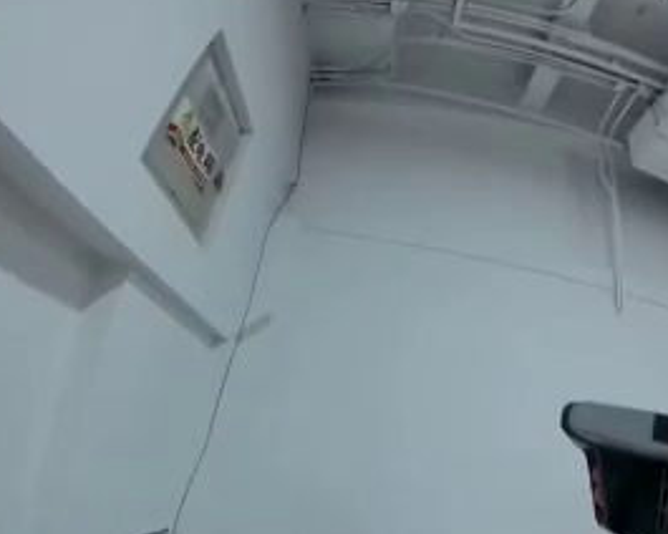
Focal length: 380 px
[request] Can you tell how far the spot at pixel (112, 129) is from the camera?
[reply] 0.80 m
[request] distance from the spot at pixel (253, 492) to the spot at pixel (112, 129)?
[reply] 1.34 m
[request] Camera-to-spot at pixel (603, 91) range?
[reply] 1.99 m
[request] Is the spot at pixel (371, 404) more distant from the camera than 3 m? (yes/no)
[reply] No
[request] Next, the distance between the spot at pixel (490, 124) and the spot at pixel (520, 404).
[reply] 1.61 m
